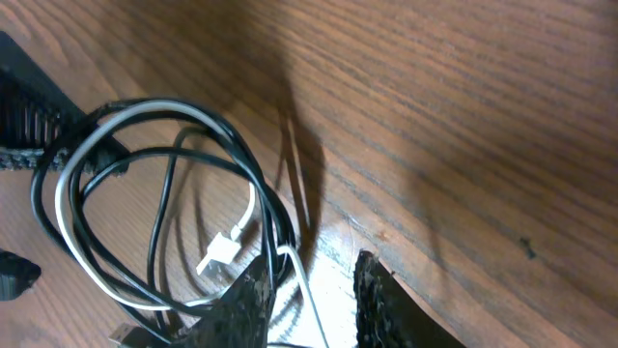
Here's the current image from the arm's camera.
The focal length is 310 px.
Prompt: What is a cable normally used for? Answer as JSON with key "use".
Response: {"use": "carrying power or signals"}

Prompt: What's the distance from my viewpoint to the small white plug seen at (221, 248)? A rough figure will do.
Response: 0.19 meters

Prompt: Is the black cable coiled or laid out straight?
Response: coiled

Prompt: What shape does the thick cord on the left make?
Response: a rounded loop

